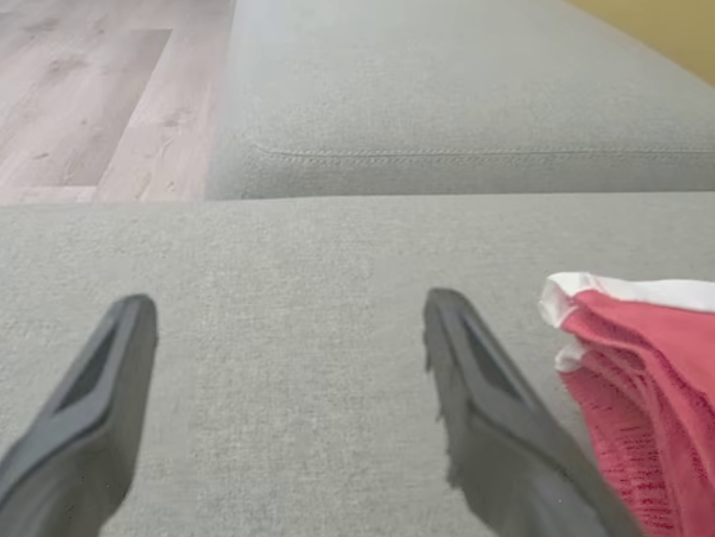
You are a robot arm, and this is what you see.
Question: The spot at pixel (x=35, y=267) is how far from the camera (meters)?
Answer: It's roughly 0.365 meters from the lens.

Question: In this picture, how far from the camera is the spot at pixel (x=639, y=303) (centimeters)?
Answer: Its depth is about 24.6 centimeters.

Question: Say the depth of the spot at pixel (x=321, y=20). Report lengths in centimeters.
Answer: Around 90.5 centimeters.

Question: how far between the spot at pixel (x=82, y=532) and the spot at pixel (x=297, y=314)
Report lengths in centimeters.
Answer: approx 25.5 centimeters

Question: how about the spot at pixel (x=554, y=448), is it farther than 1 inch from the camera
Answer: Yep.

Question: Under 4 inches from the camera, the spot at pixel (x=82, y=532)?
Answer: Yep.

